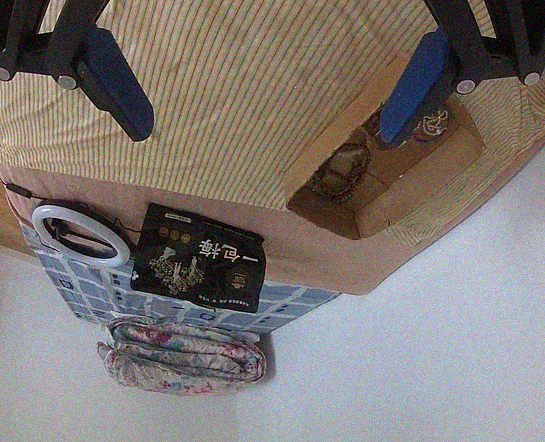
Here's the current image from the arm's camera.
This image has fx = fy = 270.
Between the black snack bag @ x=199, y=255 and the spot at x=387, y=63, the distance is 16.0 inches.
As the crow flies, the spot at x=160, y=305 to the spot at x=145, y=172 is 27.4 inches.
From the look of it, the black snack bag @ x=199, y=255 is 18.0 inches from the camera.
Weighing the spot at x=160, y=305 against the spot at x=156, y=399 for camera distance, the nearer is the spot at x=160, y=305.
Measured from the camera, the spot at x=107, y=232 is 17.9 inches away.
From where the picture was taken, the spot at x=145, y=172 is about 15.0 inches away.
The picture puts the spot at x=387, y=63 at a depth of 10.2 inches.
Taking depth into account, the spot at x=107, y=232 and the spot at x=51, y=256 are 15.6 inches apart.
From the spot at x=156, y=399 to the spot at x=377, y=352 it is 49.2 inches.
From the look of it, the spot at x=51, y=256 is 24.4 inches from the camera.
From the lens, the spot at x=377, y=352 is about 25.7 inches away.
